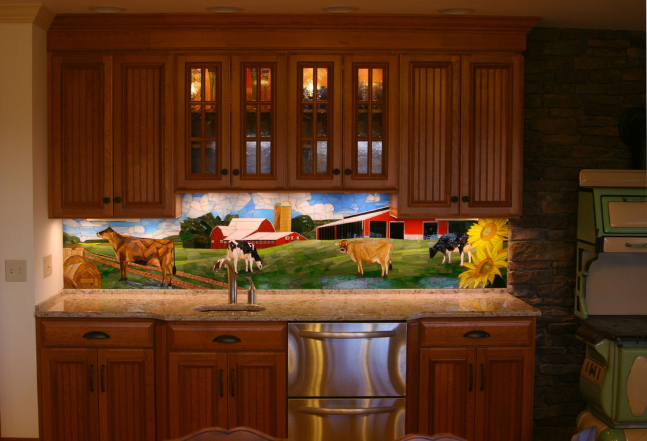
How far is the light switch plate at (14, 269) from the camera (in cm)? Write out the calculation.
Edge pixels: (15, 259), (15, 281)
Physical size ≈ 12.7 cm
Size in pixels = 281 − 259 = 22 px
Focal length ≈ 550 px
Distance = focal length × physical size / size in pixels = 550 × 12.7 / 22 = 317.5 cm
